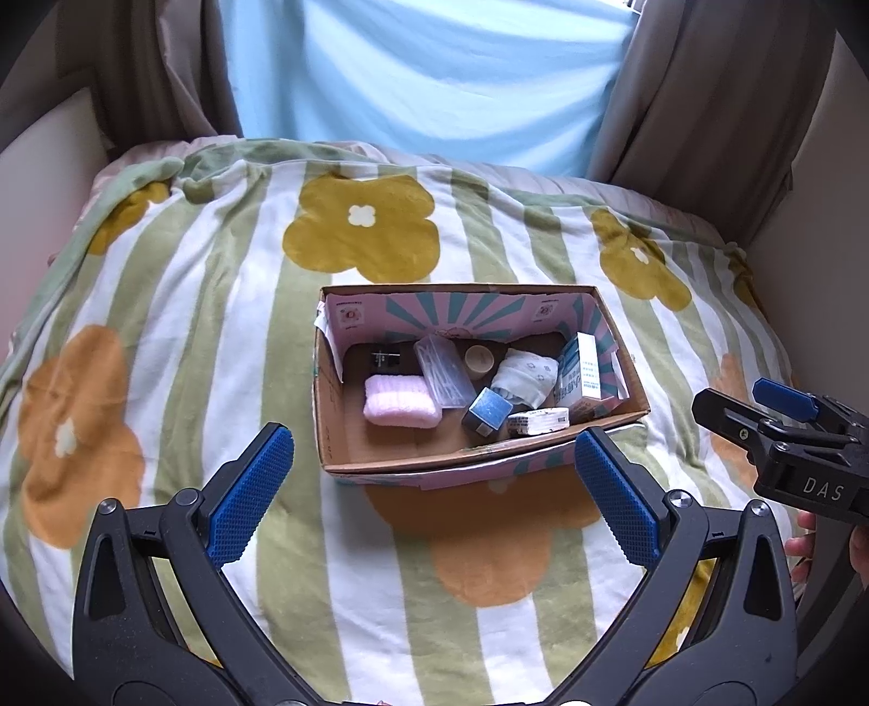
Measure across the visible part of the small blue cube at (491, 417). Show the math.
Actual span ≈ 4.2 cm
Edge pixels: (471, 404), (503, 425)
Span in the image = sqrt((503 - 471)^2 + (425 - 404)^2) = 38 px
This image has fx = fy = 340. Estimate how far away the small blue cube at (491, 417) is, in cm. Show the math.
Depth = focal length * actual span / span in the image = 340 * 4.2 / 38 = 37.6 cm
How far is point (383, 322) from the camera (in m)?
0.38
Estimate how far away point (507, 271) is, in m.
0.52
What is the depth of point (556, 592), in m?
0.29
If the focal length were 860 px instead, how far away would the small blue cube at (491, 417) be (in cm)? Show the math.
Depth = focal length * actual span / span in the image = 860 * 4.2 / 38 = 95.1 cm
